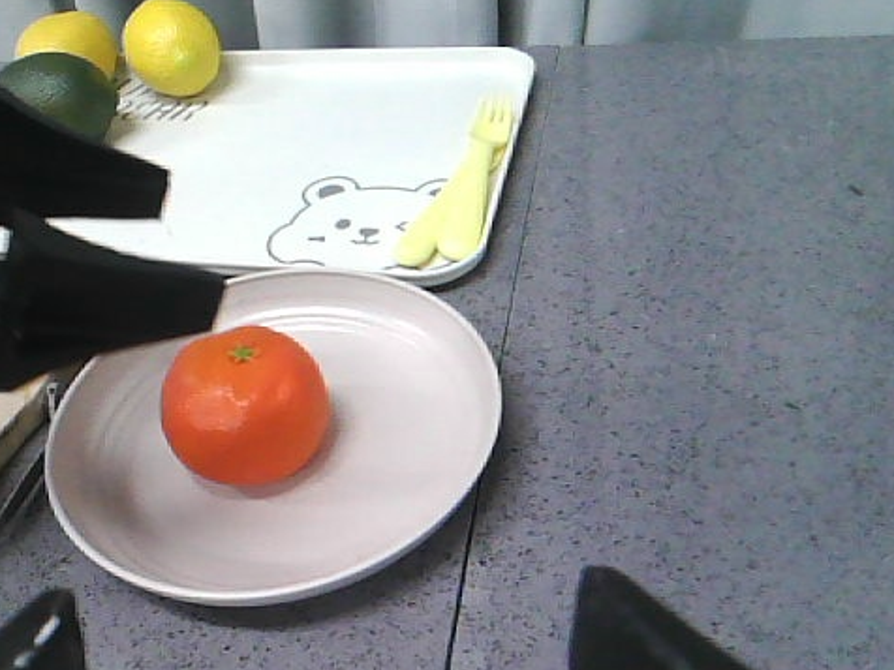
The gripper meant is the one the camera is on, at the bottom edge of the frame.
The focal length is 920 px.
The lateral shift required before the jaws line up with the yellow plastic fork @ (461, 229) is 2.8 inches right.
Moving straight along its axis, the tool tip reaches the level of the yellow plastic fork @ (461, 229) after 15.8 inches.
